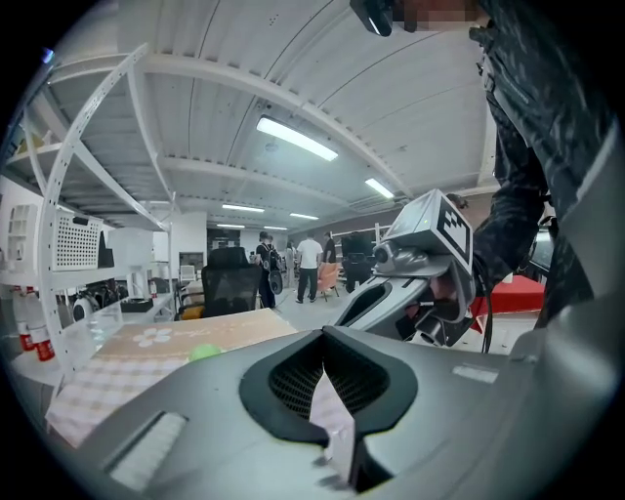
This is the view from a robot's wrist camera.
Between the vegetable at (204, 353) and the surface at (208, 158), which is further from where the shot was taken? the surface at (208, 158)
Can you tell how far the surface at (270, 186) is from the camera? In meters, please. ~3.468 meters
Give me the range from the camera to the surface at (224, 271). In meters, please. ~1.128 meters
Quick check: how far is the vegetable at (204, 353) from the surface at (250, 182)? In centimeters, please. ~361.4 centimeters
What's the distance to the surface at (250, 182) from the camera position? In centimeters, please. ~317.6 centimeters
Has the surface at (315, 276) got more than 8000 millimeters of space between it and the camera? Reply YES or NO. NO
